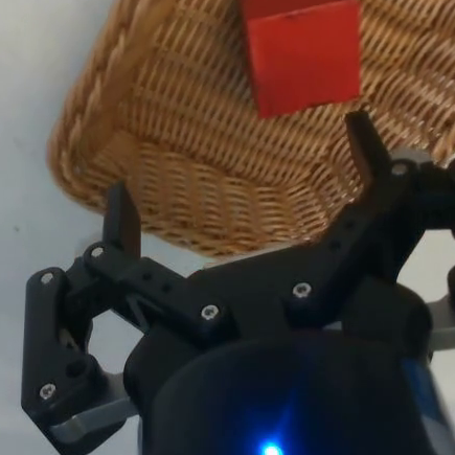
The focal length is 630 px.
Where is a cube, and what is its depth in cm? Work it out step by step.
Pixel: (302, 28)
Edge pixels: (248, 52), (359, 35)
Size in pixels = sqrt((359 - 248)^2 + (52 - 35)^2) = 112 px
Actual size ≈ 4.9 cm
Distance from the camera = focal length * actual size / size in pixels = 630 * 4.9 / 112 = 27.6 cm
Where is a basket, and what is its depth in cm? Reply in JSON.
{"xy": [159, 117], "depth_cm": 37.0}
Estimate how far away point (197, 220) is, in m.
0.37
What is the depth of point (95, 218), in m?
0.43
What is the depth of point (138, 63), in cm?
34.3
